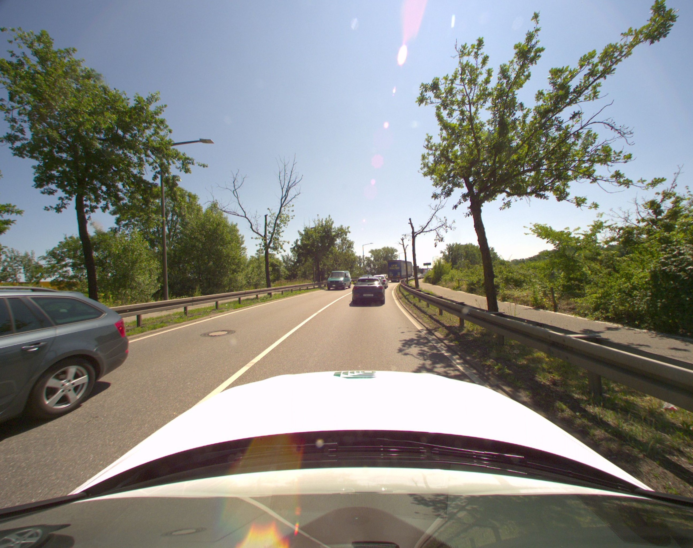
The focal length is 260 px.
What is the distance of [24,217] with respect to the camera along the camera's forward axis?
48.2 feet

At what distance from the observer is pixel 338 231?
3121 cm

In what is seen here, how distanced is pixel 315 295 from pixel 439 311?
12354 millimetres

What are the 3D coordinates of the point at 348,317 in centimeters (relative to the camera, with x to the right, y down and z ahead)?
(-10, 161, 936)

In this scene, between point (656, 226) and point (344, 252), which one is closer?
point (656, 226)

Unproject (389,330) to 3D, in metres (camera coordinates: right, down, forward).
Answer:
(1.04, 1.58, 7.12)

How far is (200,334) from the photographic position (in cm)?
698

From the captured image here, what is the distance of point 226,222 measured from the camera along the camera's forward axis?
2274cm

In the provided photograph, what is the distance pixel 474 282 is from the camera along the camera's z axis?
615 inches

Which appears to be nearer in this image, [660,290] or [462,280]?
[660,290]

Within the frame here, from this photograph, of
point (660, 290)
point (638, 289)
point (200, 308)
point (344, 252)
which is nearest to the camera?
point (660, 290)

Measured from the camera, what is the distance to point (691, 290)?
4.82 metres

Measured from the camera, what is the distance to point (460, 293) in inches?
638

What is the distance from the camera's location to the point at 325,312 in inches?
422

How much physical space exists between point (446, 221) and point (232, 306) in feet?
44.6

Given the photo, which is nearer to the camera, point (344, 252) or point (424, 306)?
point (424, 306)

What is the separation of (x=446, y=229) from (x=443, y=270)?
35.6 feet

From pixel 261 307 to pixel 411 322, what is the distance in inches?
307

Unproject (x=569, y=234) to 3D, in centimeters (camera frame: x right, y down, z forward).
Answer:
(878, -150, 1044)

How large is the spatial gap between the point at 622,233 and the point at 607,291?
6393 mm

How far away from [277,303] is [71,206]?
9.40m

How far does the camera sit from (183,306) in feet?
30.3

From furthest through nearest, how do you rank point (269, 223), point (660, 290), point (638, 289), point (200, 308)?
point (269, 223)
point (200, 308)
point (638, 289)
point (660, 290)
